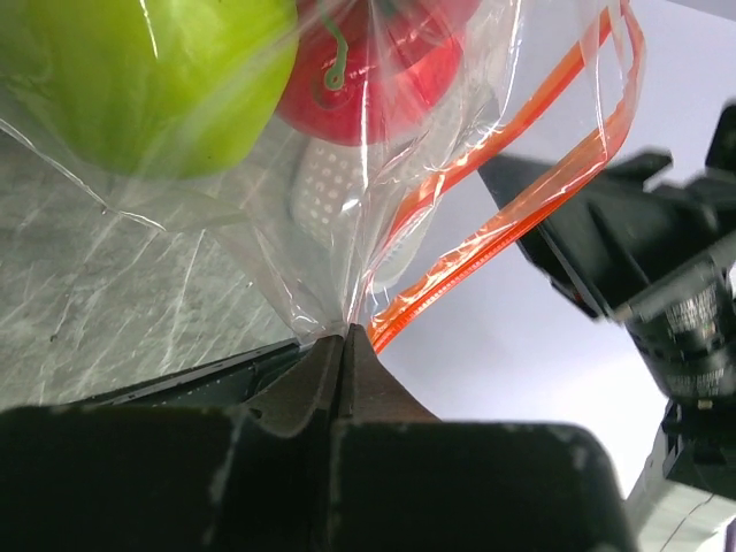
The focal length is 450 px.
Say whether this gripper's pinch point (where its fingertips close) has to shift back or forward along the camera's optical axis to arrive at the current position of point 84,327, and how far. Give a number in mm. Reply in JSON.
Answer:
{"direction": "forward", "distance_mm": 73}

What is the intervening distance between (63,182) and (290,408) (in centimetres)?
15.9

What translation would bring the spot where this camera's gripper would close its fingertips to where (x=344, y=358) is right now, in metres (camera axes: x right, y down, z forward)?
(0.001, 0.002, -0.039)

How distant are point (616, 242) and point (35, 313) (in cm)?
26.1

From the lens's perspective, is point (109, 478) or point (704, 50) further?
point (704, 50)

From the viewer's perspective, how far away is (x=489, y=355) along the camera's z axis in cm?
79.6

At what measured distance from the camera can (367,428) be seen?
33 millimetres

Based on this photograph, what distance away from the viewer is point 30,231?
0.573 ft

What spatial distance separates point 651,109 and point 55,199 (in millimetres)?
848

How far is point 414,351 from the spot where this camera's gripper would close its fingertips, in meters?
0.695

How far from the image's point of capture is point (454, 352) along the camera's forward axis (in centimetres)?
81.1

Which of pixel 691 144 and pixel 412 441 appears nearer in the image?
pixel 412 441

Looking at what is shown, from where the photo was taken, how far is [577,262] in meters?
0.208

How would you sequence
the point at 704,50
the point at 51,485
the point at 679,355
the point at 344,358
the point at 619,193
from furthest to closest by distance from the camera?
the point at 704,50, the point at 679,355, the point at 619,193, the point at 344,358, the point at 51,485

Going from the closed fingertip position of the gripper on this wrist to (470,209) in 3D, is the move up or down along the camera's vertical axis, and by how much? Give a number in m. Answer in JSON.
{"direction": "up", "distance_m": 0.139}

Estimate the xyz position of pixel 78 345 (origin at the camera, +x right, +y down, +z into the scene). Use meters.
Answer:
(-0.145, 0.034, 0.225)

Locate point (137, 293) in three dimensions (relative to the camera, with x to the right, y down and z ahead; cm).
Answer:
(-12.7, 0.8, 24.9)

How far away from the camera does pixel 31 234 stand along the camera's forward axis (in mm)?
175

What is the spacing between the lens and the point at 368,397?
0.279 feet

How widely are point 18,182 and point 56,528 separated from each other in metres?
0.179

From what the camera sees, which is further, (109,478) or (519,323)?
(519,323)

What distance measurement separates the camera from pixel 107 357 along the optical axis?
0.817 ft

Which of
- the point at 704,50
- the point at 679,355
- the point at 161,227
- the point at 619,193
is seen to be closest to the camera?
the point at 619,193

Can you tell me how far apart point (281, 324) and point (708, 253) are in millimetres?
382

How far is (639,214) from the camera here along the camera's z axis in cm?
20.4

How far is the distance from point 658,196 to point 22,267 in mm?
275

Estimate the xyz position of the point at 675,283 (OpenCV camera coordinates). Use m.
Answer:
(0.142, 0.002, 0.205)
